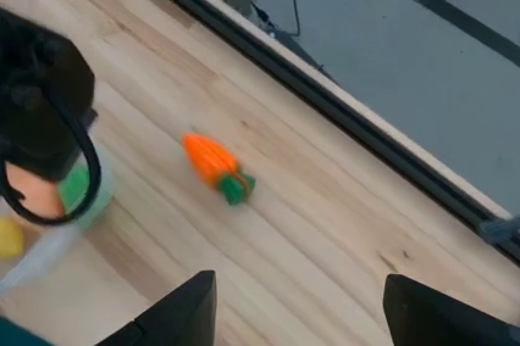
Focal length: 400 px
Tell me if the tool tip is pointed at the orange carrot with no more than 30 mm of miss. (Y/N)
N

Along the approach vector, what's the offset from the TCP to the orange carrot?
298 mm

